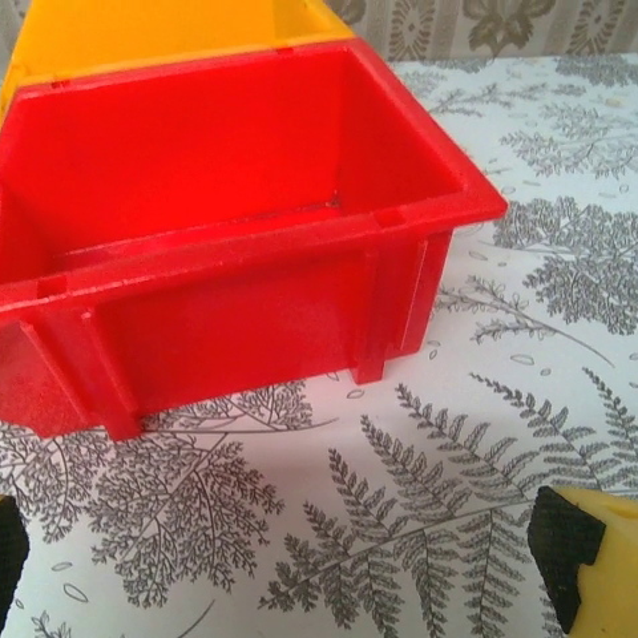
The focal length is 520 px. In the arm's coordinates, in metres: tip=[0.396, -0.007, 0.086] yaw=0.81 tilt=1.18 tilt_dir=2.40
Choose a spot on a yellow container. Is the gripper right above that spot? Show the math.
Yellow container: at (148, 27)
Where the gripper would land: (287, 616)
Offset right in the image: about -0.069 m
Offset up in the image: about 0.287 m
Image right, in the arm's axes = (cos(yaw), sin(yaw)) = (cos(0.81), sin(0.81)) = (0.689, 0.724)
Image up, in the arm's axes = (-sin(yaw), cos(yaw)) = (-0.724, 0.689)
Move = offset right * image right + offset up * image up = -0.069 * (0.689, 0.724) + 0.287 * (-0.724, 0.689) = (-0.255, 0.148) m
Target = tip + move = (0.396, -0.007) + (-0.255, 0.148) = (0.141, 0.141) m
Length of the move = sqrt((-0.255)^2 + 0.148^2) = 0.295 m
Lined up (within 0.02 m)? 0.295 >= 0.02, so no
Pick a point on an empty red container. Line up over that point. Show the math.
Empty red container: at (201, 160)
Where the gripper would land: (287, 616)
Offset right in the image: about -0.033 m
Offset up in the image: about 0.173 m
Image right, in the arm's axes = (cos(yaw), sin(yaw)) = (cos(0.81), sin(0.81)) = (0.689, 0.724)
Image up, in the arm's axes = (-sin(yaw), cos(yaw)) = (-0.724, 0.689)
Move = offset right * image right + offset up * image up = -0.033 * (0.689, 0.724) + 0.173 * (-0.724, 0.689) = (-0.148, 0.095) m
Target = tip + move = (0.396, -0.007) + (-0.148, 0.095) = (0.248, 0.088) m
Length of the move = sqrt((-0.148)^2 + 0.095^2) = 0.176 m
Lined up before moving (within 0.02 m)? 0.176 >= 0.02, so no
